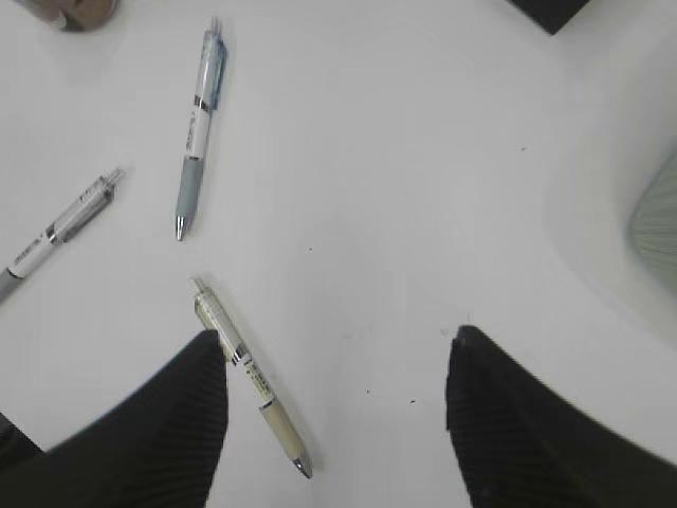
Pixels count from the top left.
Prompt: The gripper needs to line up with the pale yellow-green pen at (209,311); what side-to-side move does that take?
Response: left by 0.078 m

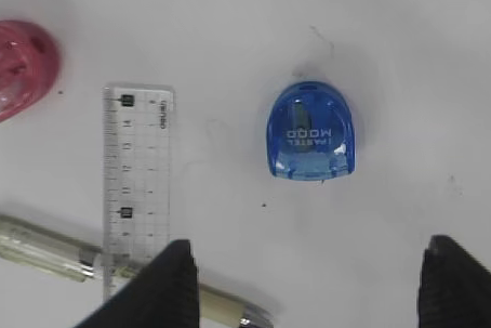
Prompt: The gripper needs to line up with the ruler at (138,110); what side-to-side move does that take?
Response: left by 0.070 m

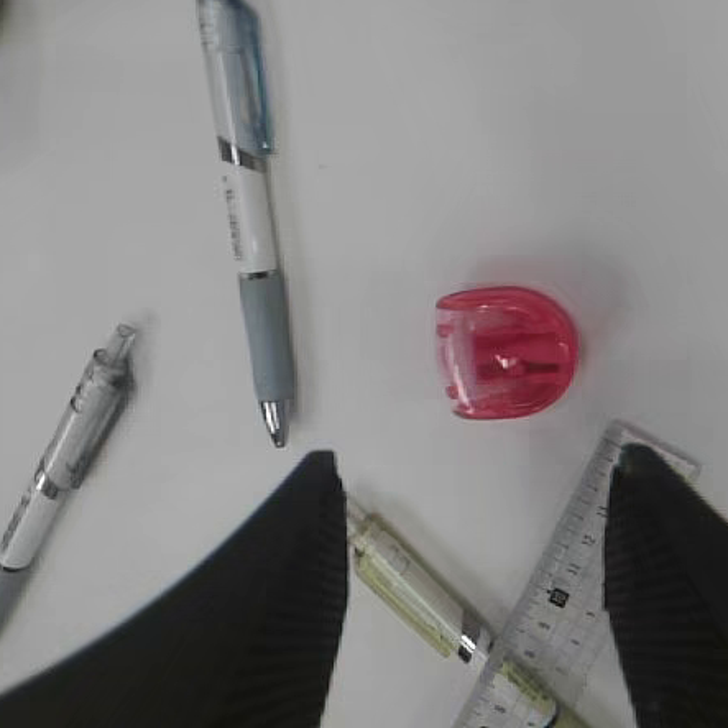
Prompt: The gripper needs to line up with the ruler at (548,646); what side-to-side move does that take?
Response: right by 0.025 m

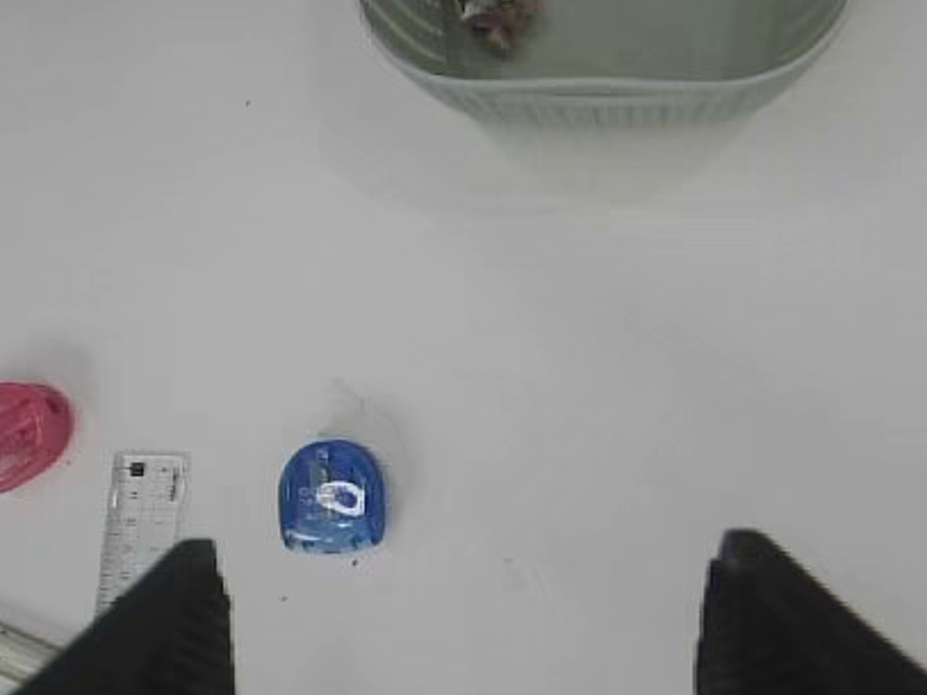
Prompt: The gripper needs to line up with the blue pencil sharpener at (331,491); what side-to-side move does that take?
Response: left by 0.042 m

